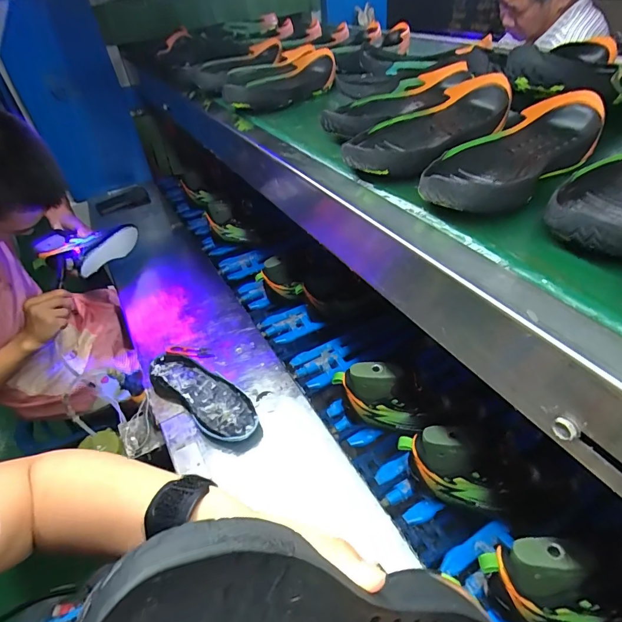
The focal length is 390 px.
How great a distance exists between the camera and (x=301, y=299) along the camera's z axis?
946mm

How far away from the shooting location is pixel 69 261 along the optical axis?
85.8 cm

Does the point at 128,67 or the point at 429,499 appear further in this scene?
the point at 128,67

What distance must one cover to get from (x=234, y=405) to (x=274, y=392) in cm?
7.5

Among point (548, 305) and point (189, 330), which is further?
point (189, 330)

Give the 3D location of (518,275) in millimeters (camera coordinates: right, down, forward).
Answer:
(158, -27, 301)

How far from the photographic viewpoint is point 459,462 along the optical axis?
532mm

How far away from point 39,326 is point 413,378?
2.360ft

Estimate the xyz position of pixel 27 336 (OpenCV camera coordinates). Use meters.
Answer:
(-0.560, 0.050, 0.780)

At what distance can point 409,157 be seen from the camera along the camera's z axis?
1.350ft

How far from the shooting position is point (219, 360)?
0.790 m

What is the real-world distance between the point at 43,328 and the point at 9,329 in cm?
13.1

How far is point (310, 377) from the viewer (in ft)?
2.603

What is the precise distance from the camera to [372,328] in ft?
2.655

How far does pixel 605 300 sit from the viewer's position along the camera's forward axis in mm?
272

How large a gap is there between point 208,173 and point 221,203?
0.518m

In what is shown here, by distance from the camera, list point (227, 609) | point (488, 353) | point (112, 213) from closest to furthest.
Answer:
1. point (227, 609)
2. point (488, 353)
3. point (112, 213)

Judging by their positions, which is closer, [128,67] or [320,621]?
[320,621]

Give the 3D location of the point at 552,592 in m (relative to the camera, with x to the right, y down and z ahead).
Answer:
(0.258, 0.301, 0.421)

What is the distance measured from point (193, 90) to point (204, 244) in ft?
1.491

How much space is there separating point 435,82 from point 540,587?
2.216 feet

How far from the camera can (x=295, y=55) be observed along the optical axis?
31.97 inches

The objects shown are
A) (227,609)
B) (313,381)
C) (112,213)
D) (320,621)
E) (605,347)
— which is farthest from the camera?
(112,213)
